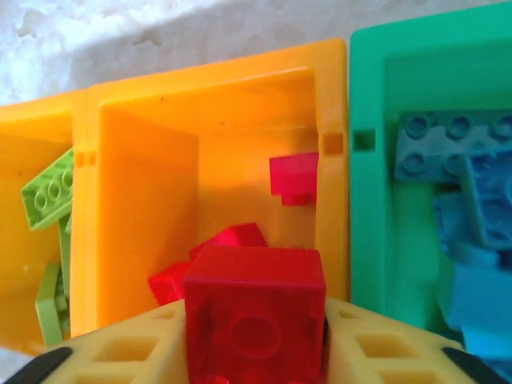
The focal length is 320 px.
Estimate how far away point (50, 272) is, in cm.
22.0
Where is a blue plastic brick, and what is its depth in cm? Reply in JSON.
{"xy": [433, 142], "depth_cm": 13.5}
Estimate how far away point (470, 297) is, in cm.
9.3
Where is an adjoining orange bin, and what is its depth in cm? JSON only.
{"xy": [174, 147], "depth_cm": 18.7}
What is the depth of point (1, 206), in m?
0.209
